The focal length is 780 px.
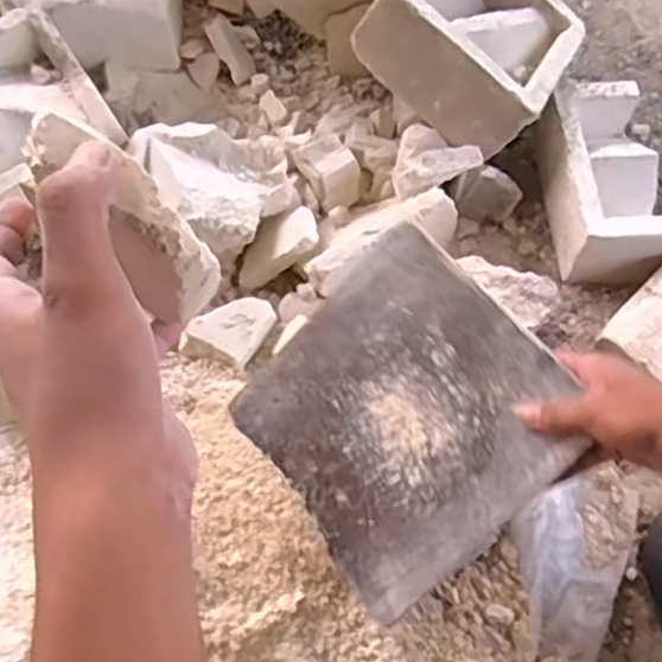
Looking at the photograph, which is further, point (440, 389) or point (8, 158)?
point (8, 158)

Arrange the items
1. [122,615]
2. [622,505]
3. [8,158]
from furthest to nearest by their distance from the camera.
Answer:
1. [8,158]
2. [622,505]
3. [122,615]

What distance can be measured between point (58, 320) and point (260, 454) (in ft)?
1.494

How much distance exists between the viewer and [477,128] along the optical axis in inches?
32.61

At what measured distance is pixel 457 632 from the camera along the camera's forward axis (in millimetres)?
669

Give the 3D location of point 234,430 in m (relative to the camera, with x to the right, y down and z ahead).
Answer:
(-0.088, 0.091, 0.719)

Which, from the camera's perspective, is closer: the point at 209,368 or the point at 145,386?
the point at 145,386

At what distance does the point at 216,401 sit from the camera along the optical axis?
0.746 metres

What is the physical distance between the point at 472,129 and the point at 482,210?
0.087 meters

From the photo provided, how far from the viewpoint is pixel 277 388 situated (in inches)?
27.85

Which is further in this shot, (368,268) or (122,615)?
(368,268)

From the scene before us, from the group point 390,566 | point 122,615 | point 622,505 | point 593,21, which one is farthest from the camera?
point 593,21

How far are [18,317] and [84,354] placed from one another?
1.61 inches

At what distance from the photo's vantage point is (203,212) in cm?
79.5

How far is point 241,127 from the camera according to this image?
98.0 cm

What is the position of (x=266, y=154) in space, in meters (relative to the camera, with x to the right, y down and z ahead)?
(-0.070, -0.190, 0.844)

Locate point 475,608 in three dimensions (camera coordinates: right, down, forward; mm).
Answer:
(126, 242, 683)

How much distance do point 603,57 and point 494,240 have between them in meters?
0.308

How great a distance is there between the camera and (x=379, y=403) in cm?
66.3

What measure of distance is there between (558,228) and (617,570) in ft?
1.197

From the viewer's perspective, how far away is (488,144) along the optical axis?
832 millimetres

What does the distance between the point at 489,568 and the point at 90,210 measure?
56.3 cm

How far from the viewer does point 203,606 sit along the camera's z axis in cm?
62.7
